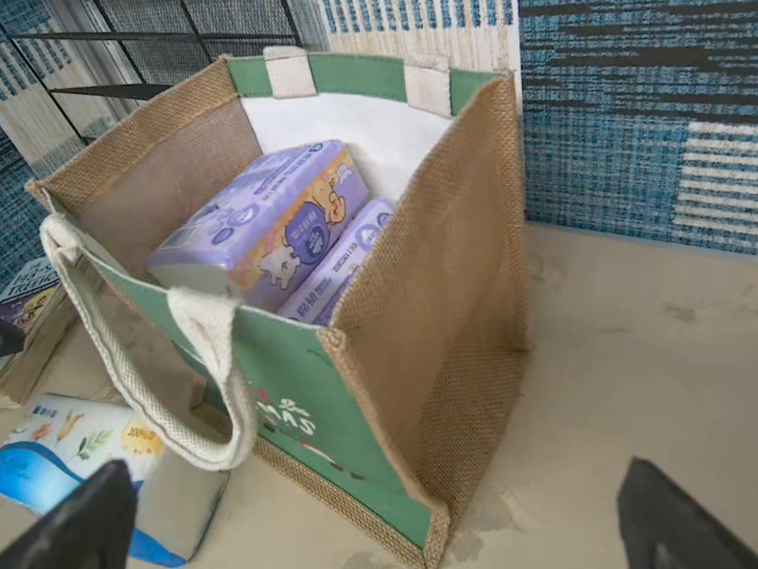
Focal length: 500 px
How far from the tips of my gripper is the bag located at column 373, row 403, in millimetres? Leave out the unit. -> 113
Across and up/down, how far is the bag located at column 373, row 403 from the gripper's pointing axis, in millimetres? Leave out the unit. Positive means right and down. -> [-3, 70]
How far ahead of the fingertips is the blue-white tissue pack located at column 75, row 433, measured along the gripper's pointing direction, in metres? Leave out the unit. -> 0.181
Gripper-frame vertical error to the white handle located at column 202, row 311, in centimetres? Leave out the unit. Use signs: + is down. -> 3.3
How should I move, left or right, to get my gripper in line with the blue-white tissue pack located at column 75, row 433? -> left
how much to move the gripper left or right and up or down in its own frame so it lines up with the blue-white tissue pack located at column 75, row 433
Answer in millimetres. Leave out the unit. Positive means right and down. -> [-213, 194]
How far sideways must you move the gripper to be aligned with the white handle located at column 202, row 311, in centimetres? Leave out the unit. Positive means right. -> -7.1
